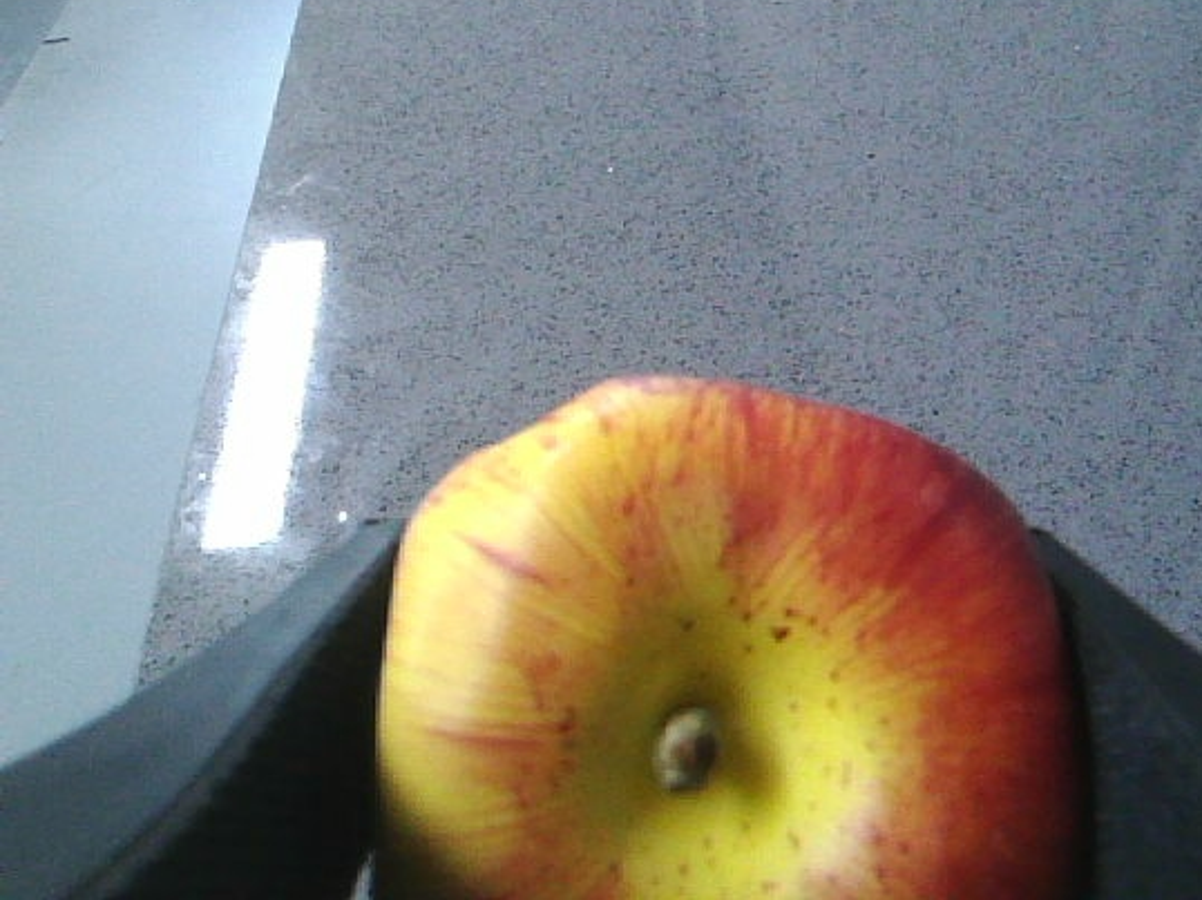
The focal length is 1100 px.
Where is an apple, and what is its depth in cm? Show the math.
Location: (727, 637)
Endpoints: (389, 638), (1060, 638)
Span in the image = 1060 - 389 = 671 px
Physical span ~ 5.7 cm
Depth = focal length * physical span / span in the image = 1100 * 5.7 / 671 = 9.3 cm
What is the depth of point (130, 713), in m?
0.082
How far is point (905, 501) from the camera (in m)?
0.096
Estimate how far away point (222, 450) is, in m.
0.538
